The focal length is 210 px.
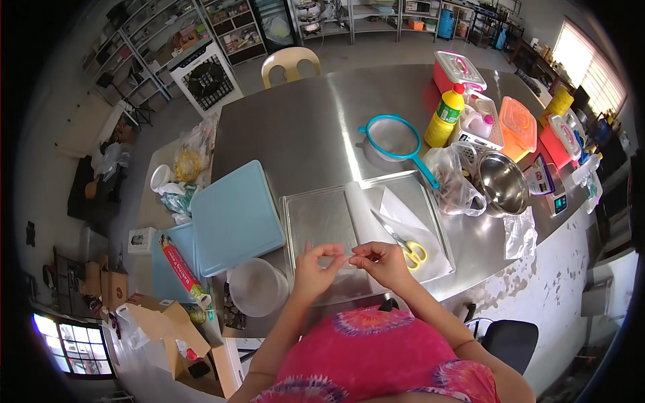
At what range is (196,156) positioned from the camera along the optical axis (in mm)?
724

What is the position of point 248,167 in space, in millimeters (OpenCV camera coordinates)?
(-253, -107, 607)

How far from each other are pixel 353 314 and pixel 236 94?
69.77 inches

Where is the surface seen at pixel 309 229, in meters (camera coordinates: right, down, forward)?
(-0.054, 0.077, 0.580)

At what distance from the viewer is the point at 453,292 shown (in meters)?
0.46

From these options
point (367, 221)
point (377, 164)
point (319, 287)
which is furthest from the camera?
point (377, 164)

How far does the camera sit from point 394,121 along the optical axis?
618mm

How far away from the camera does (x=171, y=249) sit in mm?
566

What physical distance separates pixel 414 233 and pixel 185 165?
0.90m

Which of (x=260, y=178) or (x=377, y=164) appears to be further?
(x=377, y=164)

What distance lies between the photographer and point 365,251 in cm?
35.0

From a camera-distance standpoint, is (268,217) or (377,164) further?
(377,164)

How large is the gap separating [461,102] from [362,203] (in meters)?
0.42

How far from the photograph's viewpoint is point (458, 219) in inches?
22.25

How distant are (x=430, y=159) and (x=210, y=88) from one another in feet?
5.59

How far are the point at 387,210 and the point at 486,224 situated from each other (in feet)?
1.28

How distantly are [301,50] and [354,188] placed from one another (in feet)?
3.38

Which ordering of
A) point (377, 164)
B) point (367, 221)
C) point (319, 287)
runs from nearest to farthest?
point (319, 287)
point (367, 221)
point (377, 164)

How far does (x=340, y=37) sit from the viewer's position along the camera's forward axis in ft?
6.98

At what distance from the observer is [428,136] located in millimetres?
611

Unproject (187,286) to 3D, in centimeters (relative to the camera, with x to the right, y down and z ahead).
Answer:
(-45.3, 27.1, 50.3)

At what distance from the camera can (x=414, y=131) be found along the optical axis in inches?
23.52

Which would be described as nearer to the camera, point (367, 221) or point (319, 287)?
point (319, 287)
